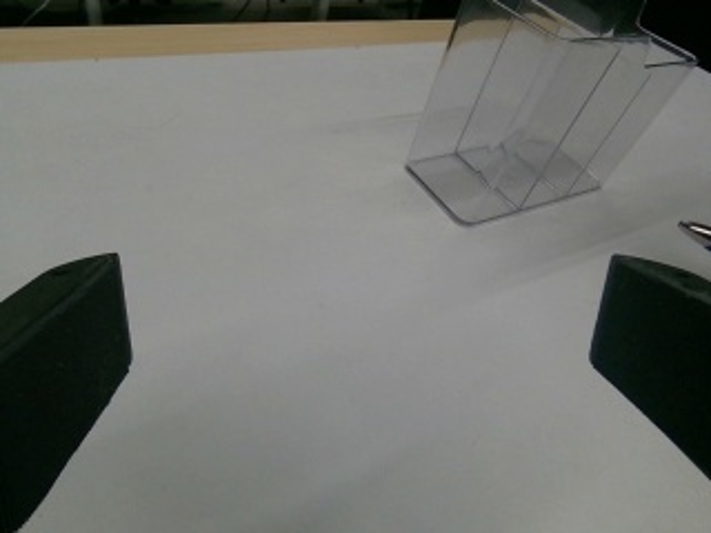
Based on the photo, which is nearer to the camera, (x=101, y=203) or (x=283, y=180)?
(x=101, y=203)

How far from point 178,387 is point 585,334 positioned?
180 millimetres

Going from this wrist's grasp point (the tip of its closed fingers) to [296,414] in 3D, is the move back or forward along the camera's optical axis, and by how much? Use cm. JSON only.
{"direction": "forward", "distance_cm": 5.8}

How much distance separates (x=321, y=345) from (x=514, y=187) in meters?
0.139

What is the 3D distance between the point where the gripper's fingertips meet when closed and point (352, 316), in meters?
0.096

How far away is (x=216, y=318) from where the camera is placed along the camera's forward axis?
190mm

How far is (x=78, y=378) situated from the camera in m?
0.072

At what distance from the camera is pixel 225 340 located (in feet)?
0.604

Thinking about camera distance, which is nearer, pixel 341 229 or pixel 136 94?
pixel 341 229

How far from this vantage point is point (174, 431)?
0.513 ft

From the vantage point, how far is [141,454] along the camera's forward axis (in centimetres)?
14.9

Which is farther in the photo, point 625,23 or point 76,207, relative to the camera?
point 625,23

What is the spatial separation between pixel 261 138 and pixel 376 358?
154 millimetres

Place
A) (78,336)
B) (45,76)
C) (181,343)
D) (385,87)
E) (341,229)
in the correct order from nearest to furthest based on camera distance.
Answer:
1. (78,336)
2. (181,343)
3. (341,229)
4. (45,76)
5. (385,87)

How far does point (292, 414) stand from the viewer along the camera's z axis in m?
0.170

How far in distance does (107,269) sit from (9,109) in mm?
238

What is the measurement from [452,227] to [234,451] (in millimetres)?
161

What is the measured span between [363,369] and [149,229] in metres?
0.114

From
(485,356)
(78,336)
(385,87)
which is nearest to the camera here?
(78,336)

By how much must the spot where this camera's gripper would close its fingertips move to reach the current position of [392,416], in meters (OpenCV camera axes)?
(0.010, 0.053, 0.066)

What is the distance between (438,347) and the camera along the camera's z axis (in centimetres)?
20.5

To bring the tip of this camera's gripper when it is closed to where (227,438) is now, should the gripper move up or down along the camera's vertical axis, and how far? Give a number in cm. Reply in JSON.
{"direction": "down", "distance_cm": 5.6}

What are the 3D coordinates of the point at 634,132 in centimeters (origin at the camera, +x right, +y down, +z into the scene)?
(15.7, -7.6, 27.9)

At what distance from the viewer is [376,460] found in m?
0.165

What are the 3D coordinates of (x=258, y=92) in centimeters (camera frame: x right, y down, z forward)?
(-6.4, -11.5, 31.5)

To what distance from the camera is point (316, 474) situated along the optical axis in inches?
6.23

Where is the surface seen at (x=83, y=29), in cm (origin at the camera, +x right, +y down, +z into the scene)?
(-21.4, -18.6, 36.5)
